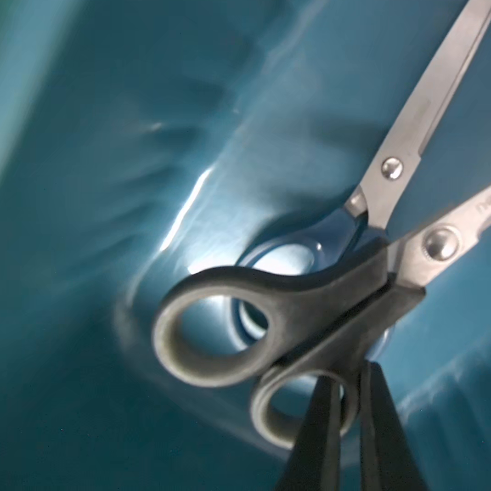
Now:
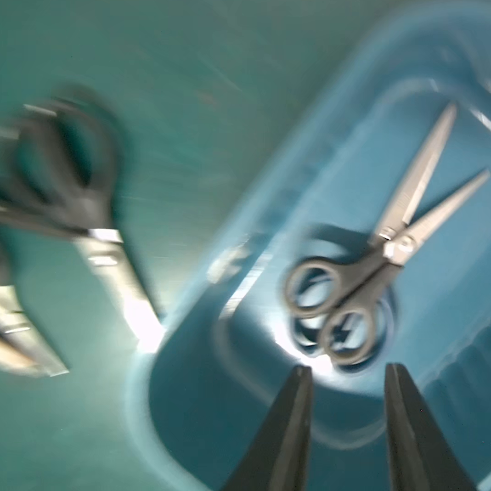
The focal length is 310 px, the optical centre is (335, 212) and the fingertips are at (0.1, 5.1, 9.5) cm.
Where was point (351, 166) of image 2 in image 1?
[326, 38]
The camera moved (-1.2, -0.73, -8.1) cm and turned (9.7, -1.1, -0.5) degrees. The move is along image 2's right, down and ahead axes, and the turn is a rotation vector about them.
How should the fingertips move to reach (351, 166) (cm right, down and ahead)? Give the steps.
In image 1: (326, 38)
Lens distortion: small
Without the rotation = (326, 38) rotated by (-9.7, 1.1, 0.5) degrees = (334, 102)
Parallax in y = 102 - 166 = -64 px
Pixels from centre = 102 - 212 = -110 px
Depth = (focal length * move down - pixels from centre * move ahead) / parallax = (310 * (-0.73) - (-110) * (-8.1)) / (-64) = (-226.3 - 891) / (-64) = -1117.3 / (-64) = 17.5 cm
Right of the camera = (x - centre x) * depth / focal length = (351 - 335) * 17.5 / 310 = 0.9 cm
Down from the camera = (y - centre y) * depth / focal length = (166 - 212) * 17.5 / 310 = -2.6 cm
Offset = (right, down, depth) - fingertips = (0.9, -2.6, 17.5) - (0.1, 5.1, 9.5) = (0.8, -7.7, 8.0) cm
If I closed now, would that point be between the fingertips? no
